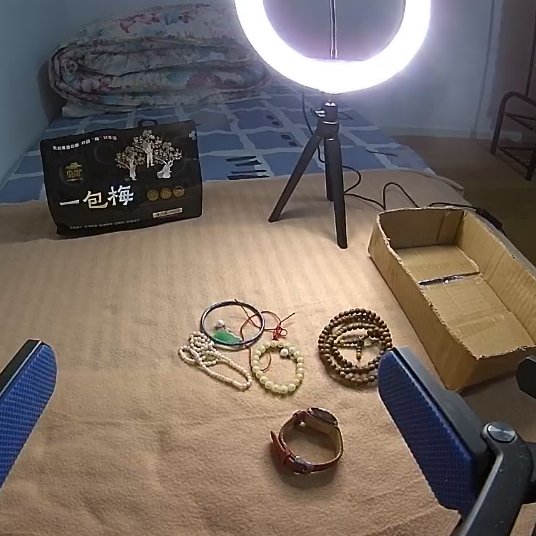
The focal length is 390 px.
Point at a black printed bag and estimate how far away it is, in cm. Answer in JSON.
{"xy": [124, 188], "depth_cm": 56.8}
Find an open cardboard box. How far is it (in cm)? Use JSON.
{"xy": [465, 292], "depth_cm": 43.2}
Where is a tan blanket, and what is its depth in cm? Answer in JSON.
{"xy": [148, 468], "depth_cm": 28.5}
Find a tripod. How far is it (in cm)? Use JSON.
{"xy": [331, 142], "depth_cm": 52.0}
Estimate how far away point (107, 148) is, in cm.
54.5
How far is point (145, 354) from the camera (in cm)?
39.5
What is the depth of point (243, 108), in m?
1.175
